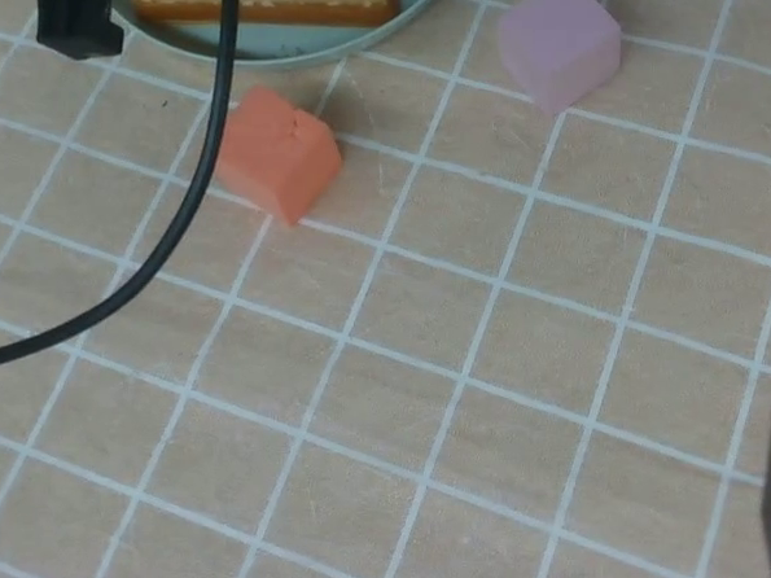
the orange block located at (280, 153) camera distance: 17.6 in
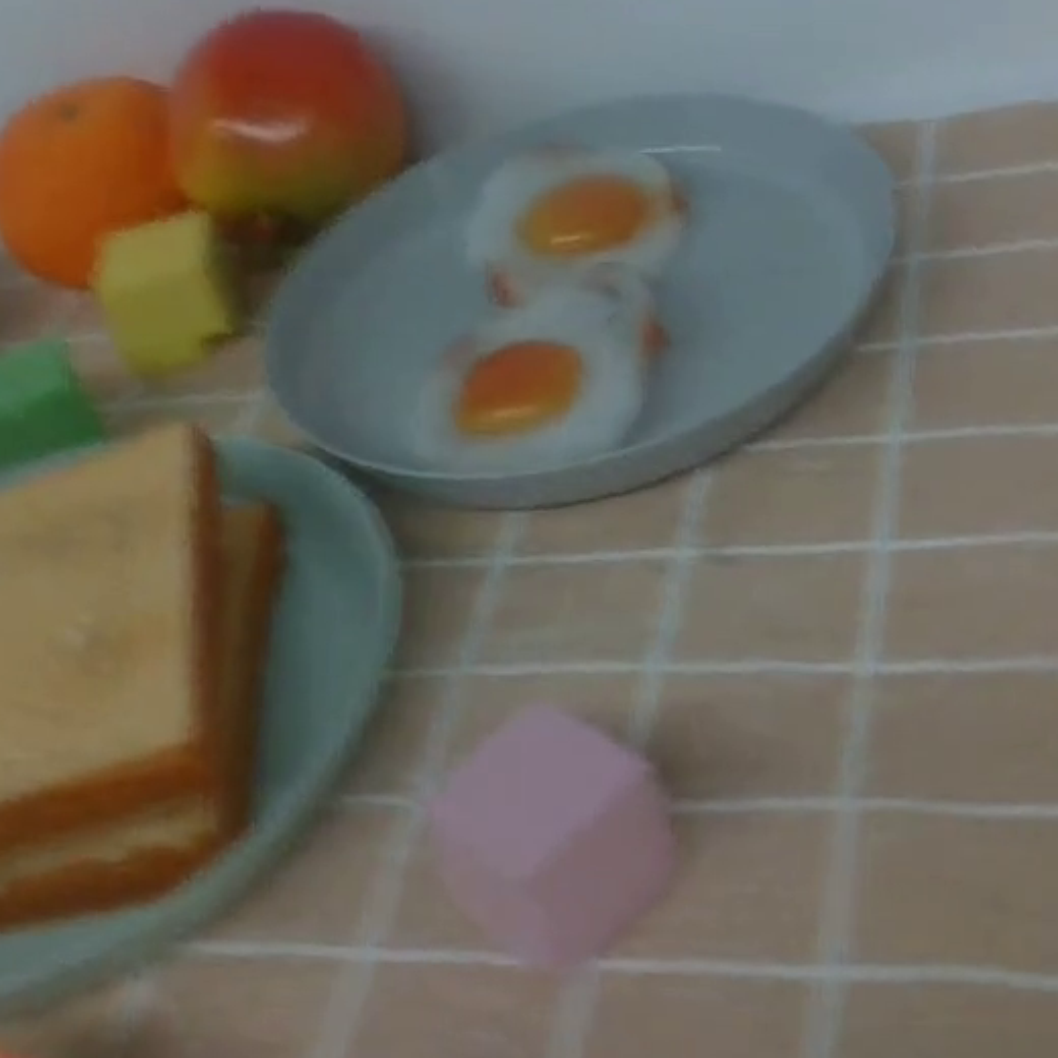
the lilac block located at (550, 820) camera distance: 14.0 in
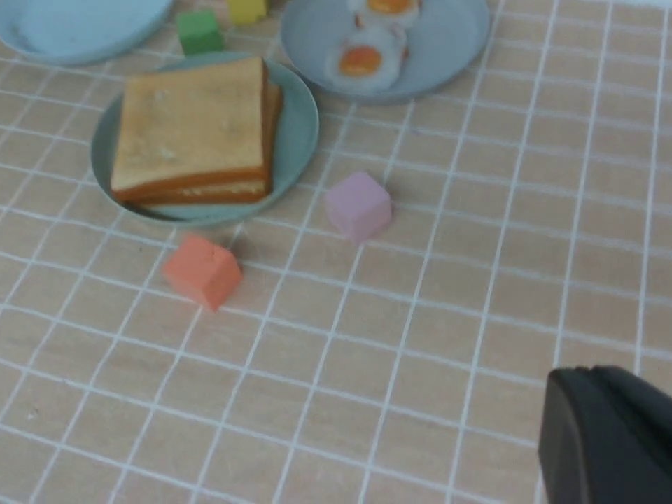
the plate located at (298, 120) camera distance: 20.9 in
